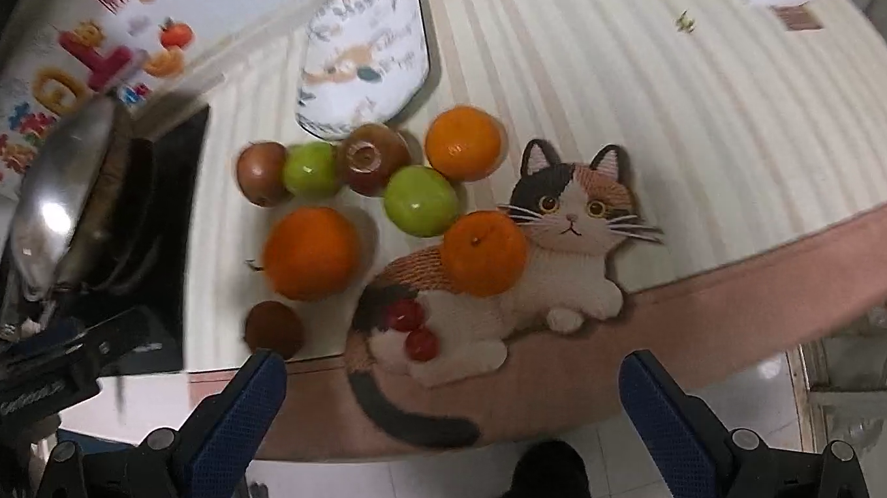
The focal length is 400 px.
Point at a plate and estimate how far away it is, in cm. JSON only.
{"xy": [365, 64], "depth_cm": 43.4}
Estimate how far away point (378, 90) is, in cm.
40.9
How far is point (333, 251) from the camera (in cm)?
30.4
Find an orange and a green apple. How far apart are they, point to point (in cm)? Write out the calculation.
Orange: pixel (485, 246), depth ≈ 28.0 cm
Green apple: pixel (423, 205), depth ≈ 30.0 cm
Offset in the image plane ≈ 5.4 cm
Depth offset = 30.0 - 28.0 = 2.0 cm
Straight-line distance = √(offset in the image plane² + depth offset²) = √(5.4² + 2.0²) = 5.8 cm
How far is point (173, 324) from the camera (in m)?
0.380
